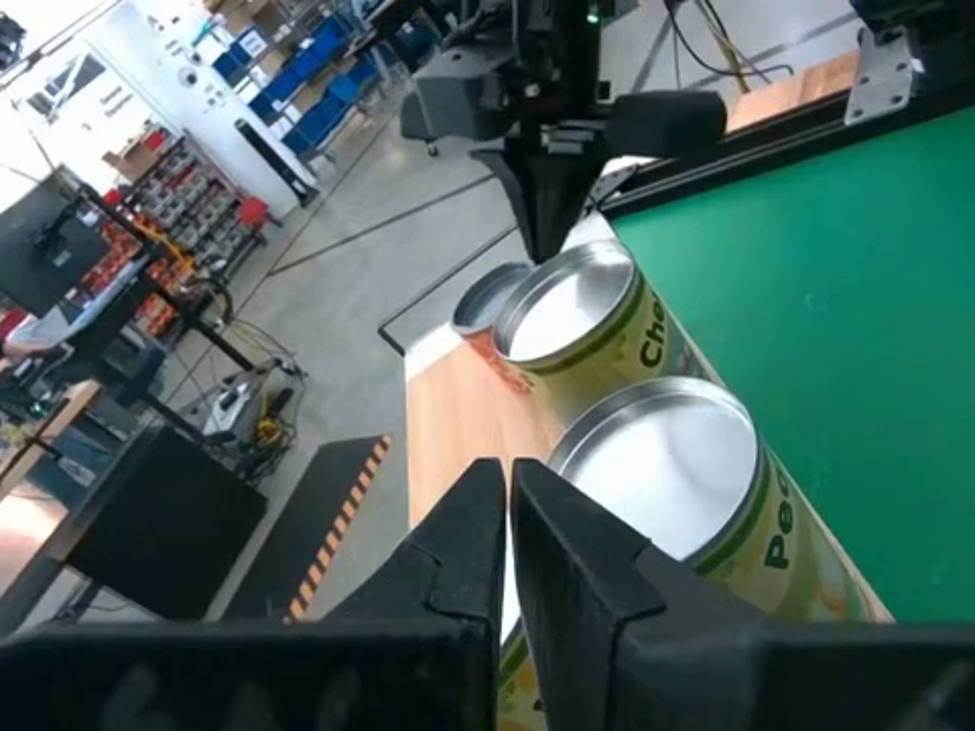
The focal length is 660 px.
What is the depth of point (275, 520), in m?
2.659
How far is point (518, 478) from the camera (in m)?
0.097
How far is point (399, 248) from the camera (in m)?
3.952
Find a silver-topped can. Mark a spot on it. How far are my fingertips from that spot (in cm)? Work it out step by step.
Where the fingertips would meet: at (507, 486), depth ≈ 11.0 cm
Silver-topped can: at (665, 455), depth ≈ 18.6 cm
Ahead = object depth − fingertip depth = 18.6 − 11.0 = 7.6 cm
Right of the fingertips ≈ 5.2 cm
Down from the fingertips ≈ 0.5 cm
Distance = √(ahead² + right² + down²) = √(7.6² + 5.2² + 0.5²) = 9.2 cm
